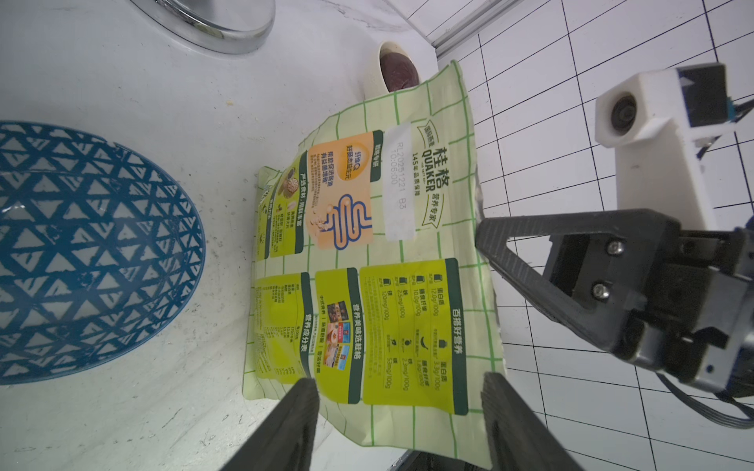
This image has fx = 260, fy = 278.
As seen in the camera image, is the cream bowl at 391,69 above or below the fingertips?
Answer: Above.
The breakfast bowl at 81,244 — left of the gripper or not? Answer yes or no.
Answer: Yes.
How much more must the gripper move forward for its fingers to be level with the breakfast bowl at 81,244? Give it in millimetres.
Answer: Roughly 85 millimetres.
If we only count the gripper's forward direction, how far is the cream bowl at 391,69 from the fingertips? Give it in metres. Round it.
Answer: Roughly 0.36 metres.
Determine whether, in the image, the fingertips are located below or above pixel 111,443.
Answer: Above.
